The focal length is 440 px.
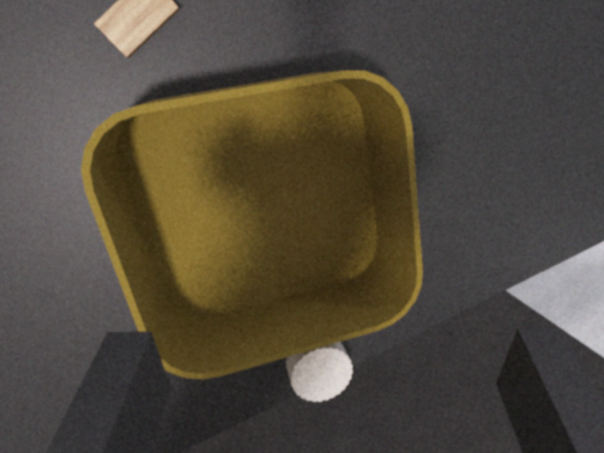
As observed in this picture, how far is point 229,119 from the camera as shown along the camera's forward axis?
1.062 ft

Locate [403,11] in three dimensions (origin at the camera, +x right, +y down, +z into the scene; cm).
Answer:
(7.6, -16.0, 32.9)

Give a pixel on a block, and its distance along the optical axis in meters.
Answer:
(137, 16), 0.285 meters

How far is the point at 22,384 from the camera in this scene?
354mm

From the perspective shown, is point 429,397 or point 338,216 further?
point 429,397

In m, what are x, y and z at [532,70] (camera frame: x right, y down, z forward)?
(0.195, -0.132, 0.363)

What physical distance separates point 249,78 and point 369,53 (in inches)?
3.63

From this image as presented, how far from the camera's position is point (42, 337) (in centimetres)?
34.6

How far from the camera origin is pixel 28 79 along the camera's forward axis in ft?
0.968

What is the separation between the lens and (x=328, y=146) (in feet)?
1.130

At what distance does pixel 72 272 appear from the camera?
0.336 m

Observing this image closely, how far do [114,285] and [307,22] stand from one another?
0.244 m

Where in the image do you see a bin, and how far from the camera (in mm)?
(260, 217), 350 mm

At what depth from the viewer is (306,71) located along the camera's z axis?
327 millimetres

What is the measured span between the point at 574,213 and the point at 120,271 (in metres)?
0.410

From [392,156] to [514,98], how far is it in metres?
0.149

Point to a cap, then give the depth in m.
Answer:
(320, 372), 0.379 m

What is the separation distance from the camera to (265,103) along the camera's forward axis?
1.068ft
